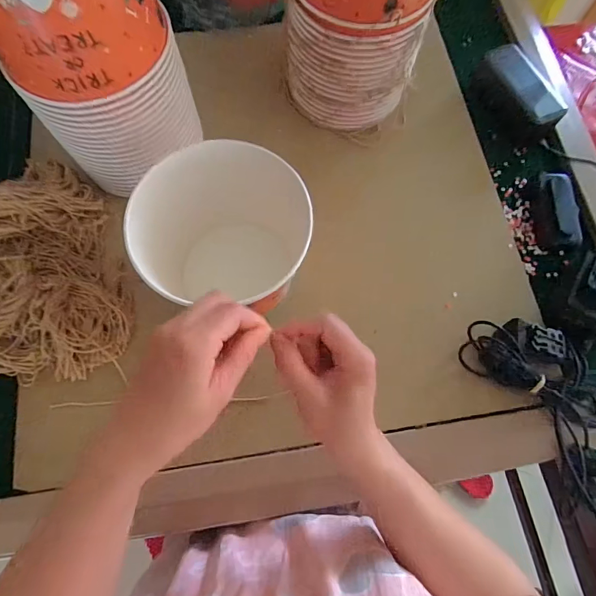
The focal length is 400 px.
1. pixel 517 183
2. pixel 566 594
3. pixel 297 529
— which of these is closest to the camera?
pixel 297 529

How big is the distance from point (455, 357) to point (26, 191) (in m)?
0.516

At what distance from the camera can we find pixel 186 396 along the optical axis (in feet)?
0.778

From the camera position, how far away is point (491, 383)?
43.5cm

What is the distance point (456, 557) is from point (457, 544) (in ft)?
0.033

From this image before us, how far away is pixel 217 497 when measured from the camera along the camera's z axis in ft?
1.370

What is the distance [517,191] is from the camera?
1.737ft

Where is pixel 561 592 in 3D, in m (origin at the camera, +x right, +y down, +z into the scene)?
(0.566, 0.633, 0.848)

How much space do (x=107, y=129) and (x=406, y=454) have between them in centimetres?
68.1

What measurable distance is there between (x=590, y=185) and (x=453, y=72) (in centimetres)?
25.2

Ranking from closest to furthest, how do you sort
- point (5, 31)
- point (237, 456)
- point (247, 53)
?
point (5, 31), point (237, 456), point (247, 53)

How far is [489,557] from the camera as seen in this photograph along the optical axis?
32.0cm

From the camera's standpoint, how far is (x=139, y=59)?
0.357 metres

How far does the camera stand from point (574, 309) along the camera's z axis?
44.3cm

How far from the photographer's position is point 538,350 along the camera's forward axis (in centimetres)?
41.6

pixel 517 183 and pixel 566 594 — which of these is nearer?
pixel 517 183

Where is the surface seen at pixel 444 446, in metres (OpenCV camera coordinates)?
(0.250, 0.253, 0.674)

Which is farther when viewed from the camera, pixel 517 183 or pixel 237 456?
pixel 517 183

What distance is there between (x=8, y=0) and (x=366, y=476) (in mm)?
433

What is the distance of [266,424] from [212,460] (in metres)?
0.067

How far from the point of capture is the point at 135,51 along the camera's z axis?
0.349 meters

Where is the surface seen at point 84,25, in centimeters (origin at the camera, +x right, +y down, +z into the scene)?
(-16.7, -21.3, 30.9)
